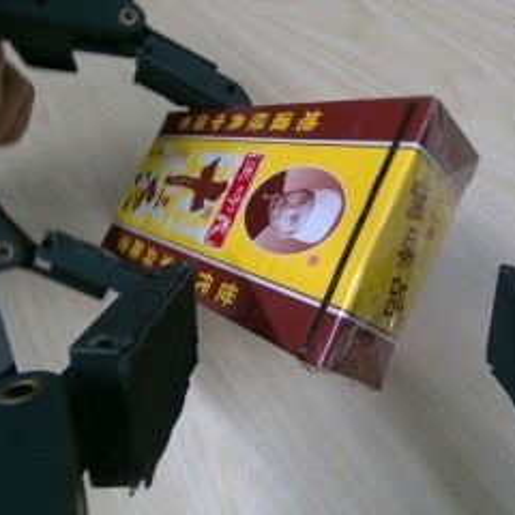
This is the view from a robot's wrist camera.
Side to side, the width of the box is about 6 cm.
